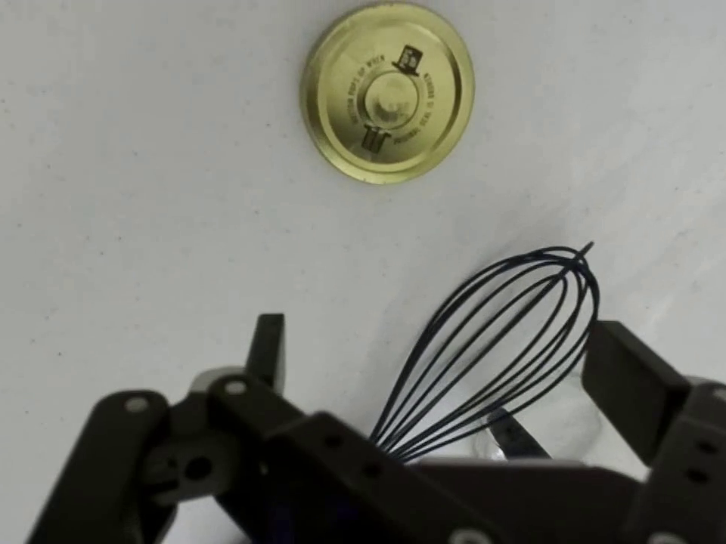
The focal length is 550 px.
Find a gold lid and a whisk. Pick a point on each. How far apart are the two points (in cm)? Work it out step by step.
Gold lid: pixel (389, 80), depth ≈ 20.4 cm
Whisk: pixel (504, 299), depth ≈ 26.7 cm
Difference across the image ≈ 10.4 cm
Depth difference = 26.7 - 20.4 = 6.3 cm
Straight-line distance = sqrt(difference across the image^2 + depth difference^2) = sqrt(10.4^2 + 6.3^2) = 12.2 cm
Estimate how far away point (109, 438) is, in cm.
9.7
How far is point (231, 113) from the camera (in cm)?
20.9
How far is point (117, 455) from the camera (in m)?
0.093
